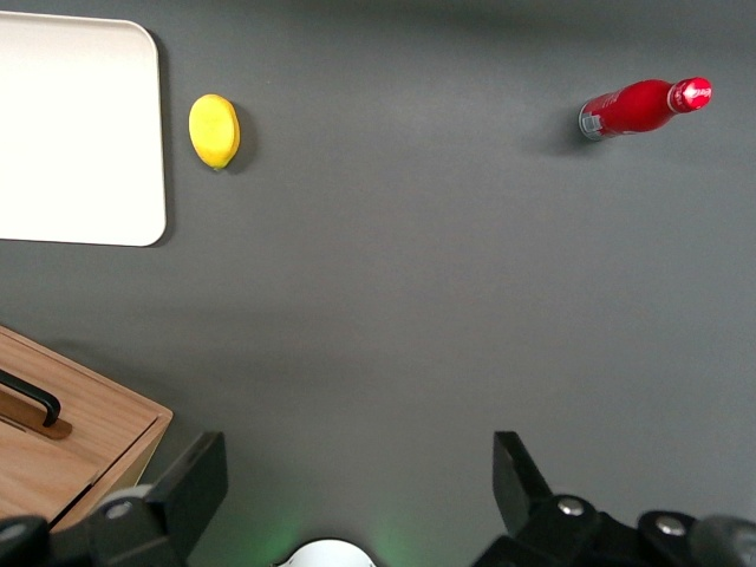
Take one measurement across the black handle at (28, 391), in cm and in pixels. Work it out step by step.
Real size ≈ 6.6 cm
Edges: (13, 376), (56, 418)
Size in pixels = √((56 − 13)² + (418 − 376)²) = 60 px
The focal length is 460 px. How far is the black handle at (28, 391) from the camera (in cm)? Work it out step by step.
Distance from the camera = focal length × real size / size in pixels = 460 × 6.6 / 60 = 50.6 cm
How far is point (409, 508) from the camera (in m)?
0.70
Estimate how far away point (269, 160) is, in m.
0.58
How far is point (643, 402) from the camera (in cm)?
67.8
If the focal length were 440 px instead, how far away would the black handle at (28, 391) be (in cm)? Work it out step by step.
Distance from the camera = focal length × real size / size in pixels = 440 × 6.6 / 60 = 48.4 cm
